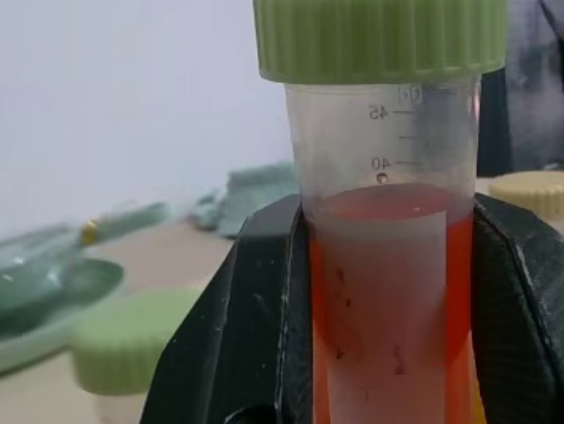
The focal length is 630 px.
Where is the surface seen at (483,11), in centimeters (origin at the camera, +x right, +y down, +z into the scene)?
(2.4, -2.4, 7.2)

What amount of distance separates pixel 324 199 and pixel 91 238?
1.390ft

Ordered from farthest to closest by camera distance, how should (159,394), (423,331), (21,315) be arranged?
1. (21,315)
2. (423,331)
3. (159,394)

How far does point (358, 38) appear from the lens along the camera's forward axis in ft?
0.231

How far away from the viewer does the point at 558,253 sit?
7.5 centimetres

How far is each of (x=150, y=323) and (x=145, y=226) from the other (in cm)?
35.1

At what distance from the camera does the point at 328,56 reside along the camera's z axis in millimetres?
73

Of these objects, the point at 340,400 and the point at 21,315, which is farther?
the point at 21,315

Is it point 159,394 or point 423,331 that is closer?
point 159,394

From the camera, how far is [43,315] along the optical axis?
1.543 feet

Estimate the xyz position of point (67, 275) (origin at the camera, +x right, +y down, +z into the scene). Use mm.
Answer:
(-157, 46, 478)

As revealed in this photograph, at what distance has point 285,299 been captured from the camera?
0.072 m

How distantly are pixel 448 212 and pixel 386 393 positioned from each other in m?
0.028

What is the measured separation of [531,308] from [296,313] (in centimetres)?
2.7

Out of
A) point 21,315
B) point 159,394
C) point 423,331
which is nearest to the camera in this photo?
point 159,394

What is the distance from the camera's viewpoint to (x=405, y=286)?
8.5 cm

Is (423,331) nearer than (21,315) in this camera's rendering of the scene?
Yes

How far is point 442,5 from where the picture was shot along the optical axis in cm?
6.9

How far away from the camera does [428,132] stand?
0.078 metres

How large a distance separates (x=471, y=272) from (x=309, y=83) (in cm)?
3.7

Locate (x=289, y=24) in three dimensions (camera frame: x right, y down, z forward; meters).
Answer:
(0.001, -0.023, 0.075)

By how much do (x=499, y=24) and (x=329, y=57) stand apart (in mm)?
22

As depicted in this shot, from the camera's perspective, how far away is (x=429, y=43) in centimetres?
7.0
